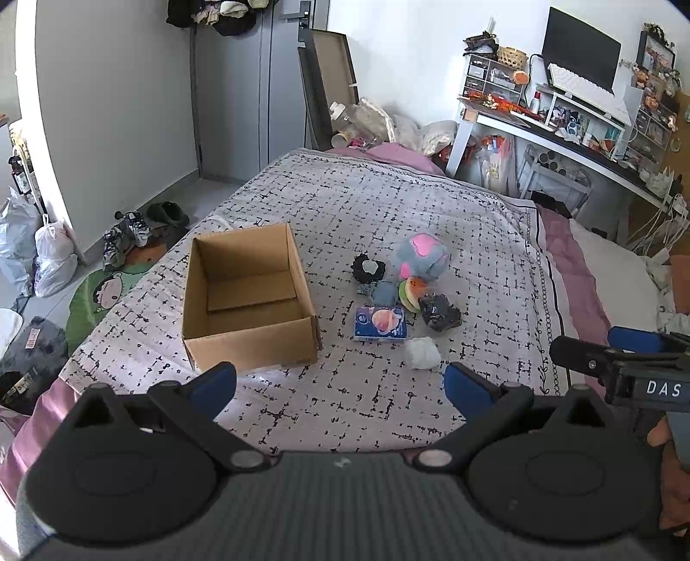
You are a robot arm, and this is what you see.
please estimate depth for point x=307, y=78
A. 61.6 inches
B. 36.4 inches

B.

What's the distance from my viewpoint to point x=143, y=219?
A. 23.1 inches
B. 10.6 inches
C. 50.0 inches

C.

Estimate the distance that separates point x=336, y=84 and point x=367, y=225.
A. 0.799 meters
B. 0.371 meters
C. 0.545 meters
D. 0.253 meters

A.

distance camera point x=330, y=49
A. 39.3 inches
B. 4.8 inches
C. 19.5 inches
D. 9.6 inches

A.

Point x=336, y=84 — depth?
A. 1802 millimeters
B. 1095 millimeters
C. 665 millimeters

B.

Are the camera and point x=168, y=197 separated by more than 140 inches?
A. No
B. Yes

A.

